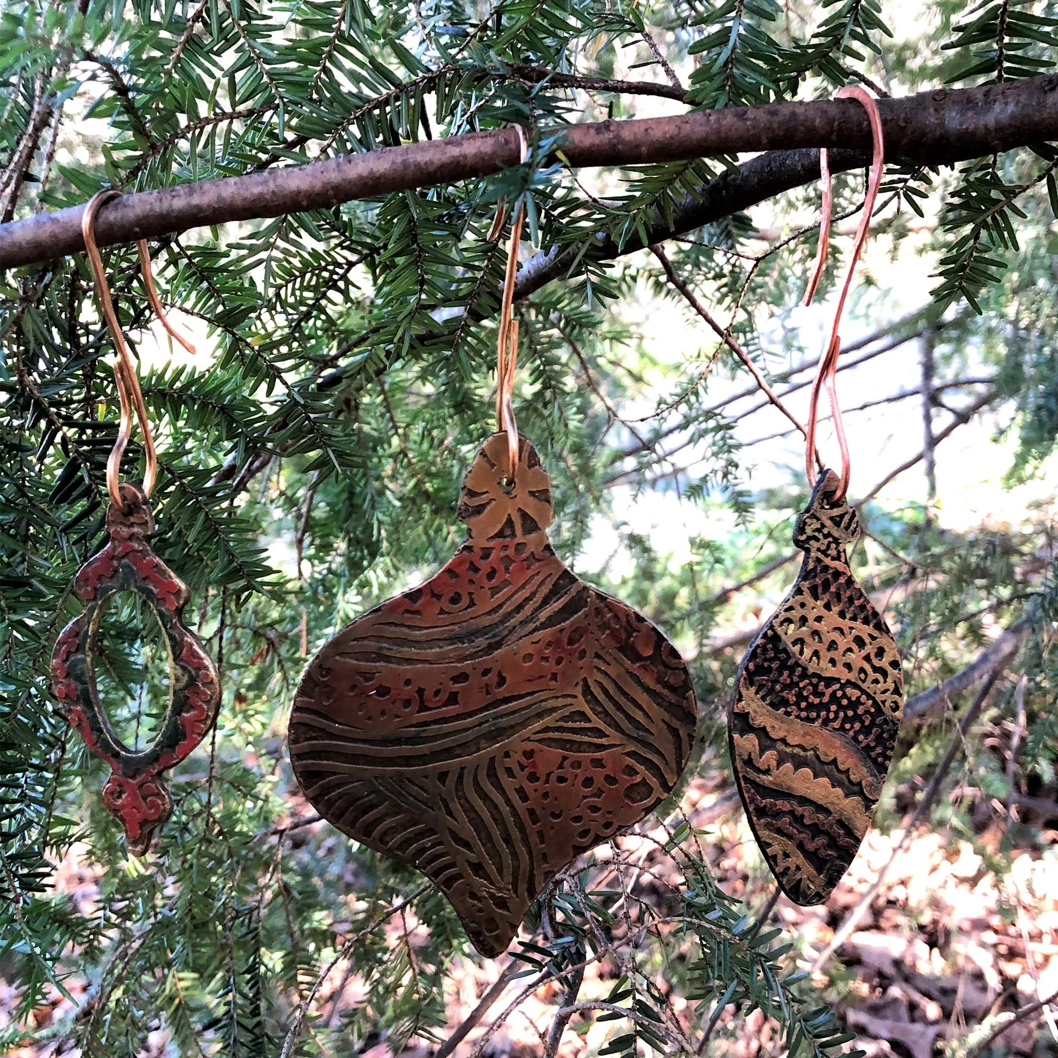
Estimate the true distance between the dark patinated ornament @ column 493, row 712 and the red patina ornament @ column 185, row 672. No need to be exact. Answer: 2 inches
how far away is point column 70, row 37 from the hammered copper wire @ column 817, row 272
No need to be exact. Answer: 4 inches
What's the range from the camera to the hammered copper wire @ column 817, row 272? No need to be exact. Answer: 8 inches
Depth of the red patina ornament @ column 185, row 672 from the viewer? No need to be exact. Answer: 8 inches
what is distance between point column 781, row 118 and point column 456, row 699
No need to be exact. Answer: 4 inches
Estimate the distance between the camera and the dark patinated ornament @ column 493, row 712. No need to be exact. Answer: 8 inches
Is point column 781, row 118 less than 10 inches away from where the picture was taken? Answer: Yes
